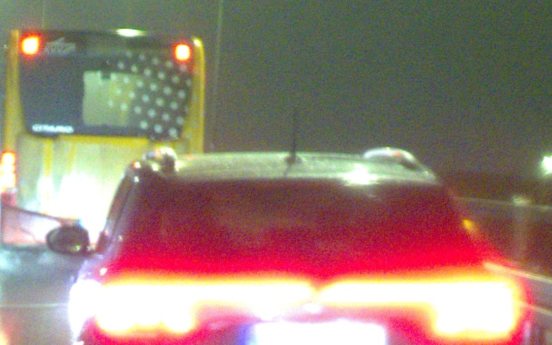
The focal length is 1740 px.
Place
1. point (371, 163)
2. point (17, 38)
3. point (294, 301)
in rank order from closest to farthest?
point (294, 301), point (371, 163), point (17, 38)

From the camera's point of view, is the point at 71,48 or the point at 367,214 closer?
the point at 367,214

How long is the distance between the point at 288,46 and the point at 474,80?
0.65 meters

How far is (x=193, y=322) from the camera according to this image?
18.8ft

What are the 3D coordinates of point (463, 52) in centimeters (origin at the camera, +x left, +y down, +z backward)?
(-62, -40, -581)

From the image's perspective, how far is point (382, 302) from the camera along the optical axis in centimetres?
583

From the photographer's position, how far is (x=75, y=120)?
20827 mm

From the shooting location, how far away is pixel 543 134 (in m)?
5.86

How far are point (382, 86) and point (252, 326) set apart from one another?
90cm

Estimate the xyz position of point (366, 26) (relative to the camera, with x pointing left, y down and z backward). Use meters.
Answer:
(-0.30, -0.49, -5.88)

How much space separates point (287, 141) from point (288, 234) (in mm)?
311

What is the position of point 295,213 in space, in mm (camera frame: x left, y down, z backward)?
(-66, 138, -5902)

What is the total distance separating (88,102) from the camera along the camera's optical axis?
2097cm

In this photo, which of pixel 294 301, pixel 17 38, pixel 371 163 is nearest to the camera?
pixel 294 301

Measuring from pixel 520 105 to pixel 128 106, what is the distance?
15.6 meters

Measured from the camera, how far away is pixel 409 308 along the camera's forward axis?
5850mm

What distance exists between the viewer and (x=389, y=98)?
19.1ft

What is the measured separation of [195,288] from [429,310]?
802 mm

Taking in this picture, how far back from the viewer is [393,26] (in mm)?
5877

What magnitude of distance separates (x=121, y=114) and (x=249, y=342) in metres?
15.4

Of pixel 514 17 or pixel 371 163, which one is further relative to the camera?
pixel 371 163

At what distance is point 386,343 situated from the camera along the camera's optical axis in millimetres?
5785
